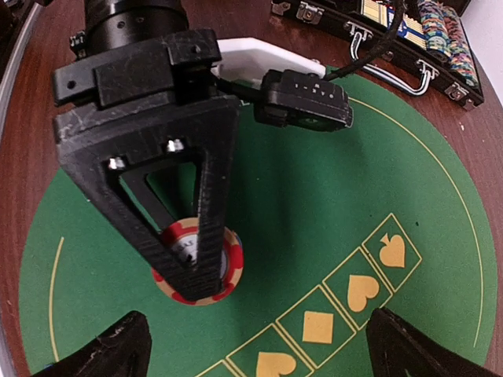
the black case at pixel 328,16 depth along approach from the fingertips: 23.0 cm
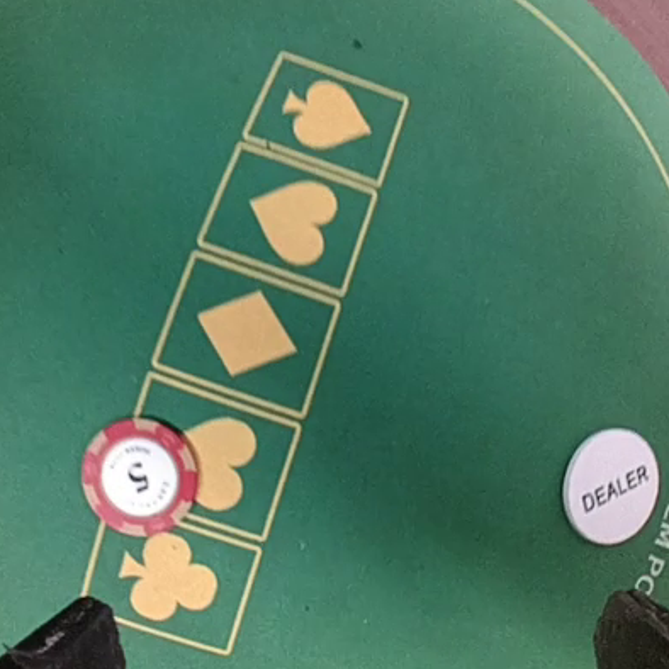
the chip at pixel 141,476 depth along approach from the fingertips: 8.3 cm
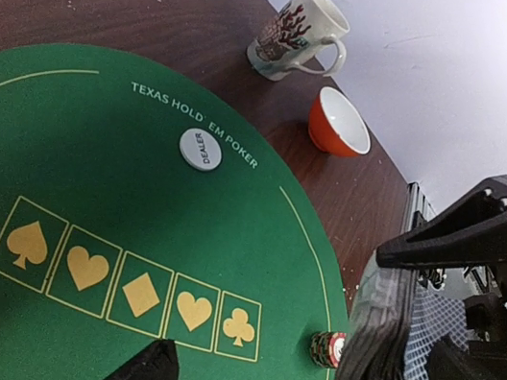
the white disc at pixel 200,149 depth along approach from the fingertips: 23.4 cm
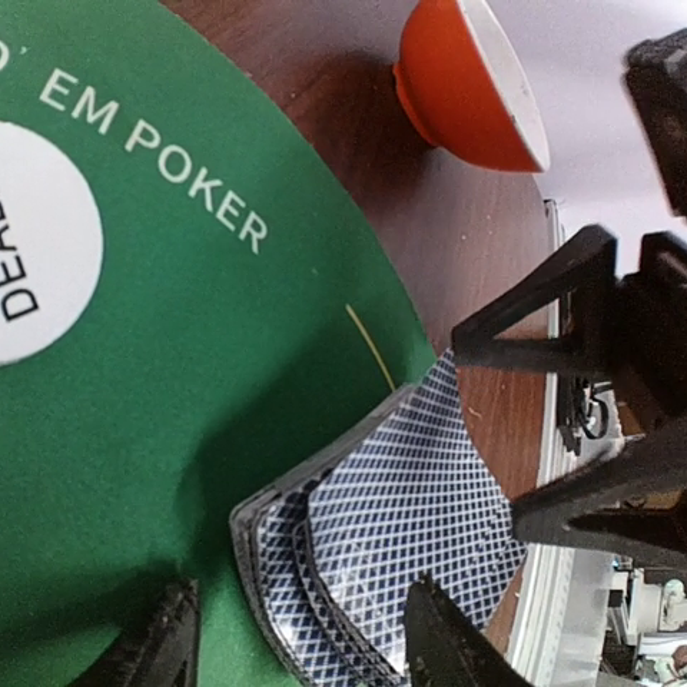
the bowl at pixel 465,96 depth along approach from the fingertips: 15.0 cm
